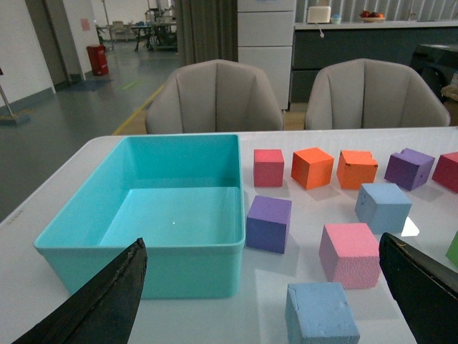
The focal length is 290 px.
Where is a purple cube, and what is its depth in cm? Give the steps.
Position in the image: (268, 224)
Edge pixels: (263, 250), (272, 197)
Apparent size = sqrt((272 - 263)^2 + (250 - 197)^2) = 54 px
Actual size ≈ 8.0 cm
Distance from the camera = focal length * actual size / apparent size = 290 * 8.0 / 54 = 43.0 cm
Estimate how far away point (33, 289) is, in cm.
39.2
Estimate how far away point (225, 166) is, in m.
0.615
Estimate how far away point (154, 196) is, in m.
0.582
